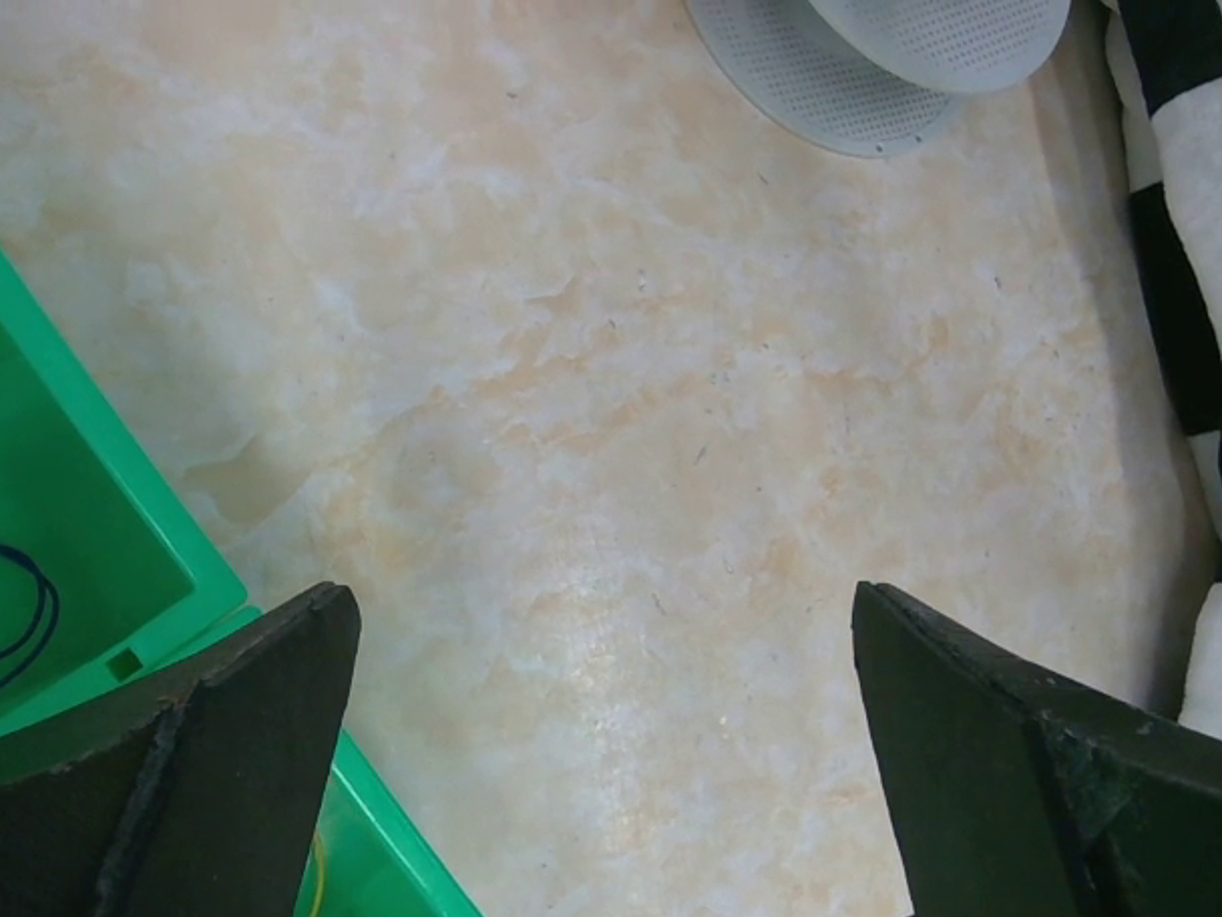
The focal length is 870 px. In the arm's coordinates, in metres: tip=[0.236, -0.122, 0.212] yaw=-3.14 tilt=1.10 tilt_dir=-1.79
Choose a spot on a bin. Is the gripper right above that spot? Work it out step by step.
Bin: at (390, 877)
Going straight down, the gripper lands at: (395, 620)
Offset right in the picture: about -0.007 m
Offset up in the picture: about -0.079 m
Picture right, in the arm's axes = (cos(yaw), sin(yaw)) = (cos(-3.14), sin(-3.14)) = (-1.000, -0.002)
Picture up, in the arm's axes = (-sin(yaw), cos(yaw)) = (0.002, -1.000)
Move = offset right * picture right + offset up * picture up = -0.007 * (-1.000, -0.002) + (-0.079) * (0.002, -1.000) = (0.007, 0.079) m
New position = tip + move = (0.236, -0.122) + (0.007, 0.079) = (0.243, -0.043) m
Length of the move = sqrt(0.007^2 + 0.079^2) = 0.079 m
Lined up (within 0.02 m)? 0.079 >= 0.02, so no
